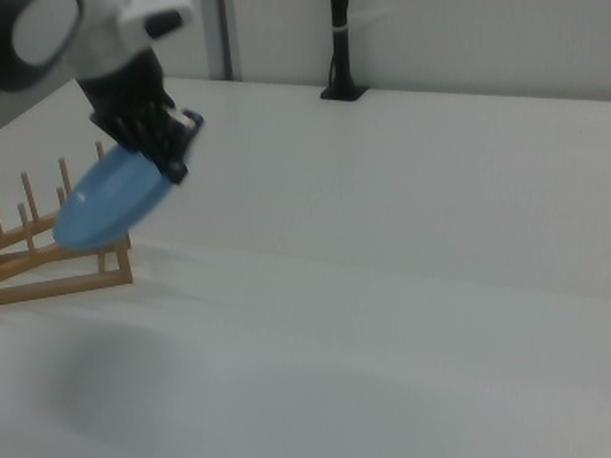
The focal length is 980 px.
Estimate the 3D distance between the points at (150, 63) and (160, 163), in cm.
13.2
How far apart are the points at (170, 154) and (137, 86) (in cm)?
10.5
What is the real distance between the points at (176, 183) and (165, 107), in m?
0.11
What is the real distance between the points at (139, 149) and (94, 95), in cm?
11.4
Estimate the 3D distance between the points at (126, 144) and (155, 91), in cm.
10.3
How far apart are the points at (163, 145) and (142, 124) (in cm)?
4.3
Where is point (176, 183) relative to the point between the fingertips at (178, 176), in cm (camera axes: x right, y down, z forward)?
-0.1, 0.8, -1.2
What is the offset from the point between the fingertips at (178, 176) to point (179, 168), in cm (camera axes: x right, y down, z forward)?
0.2, -0.5, -2.6
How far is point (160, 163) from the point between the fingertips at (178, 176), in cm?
3.3
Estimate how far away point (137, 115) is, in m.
0.92
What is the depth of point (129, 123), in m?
0.94
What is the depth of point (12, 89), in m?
0.76
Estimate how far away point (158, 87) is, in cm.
88.9
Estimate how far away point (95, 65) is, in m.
0.83
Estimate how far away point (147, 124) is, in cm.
91.8
